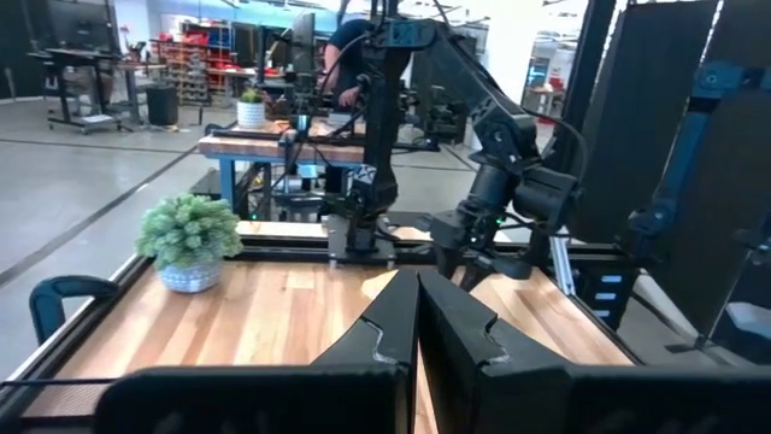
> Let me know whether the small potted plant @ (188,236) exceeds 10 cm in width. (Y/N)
Y
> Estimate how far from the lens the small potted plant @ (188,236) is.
56 cm
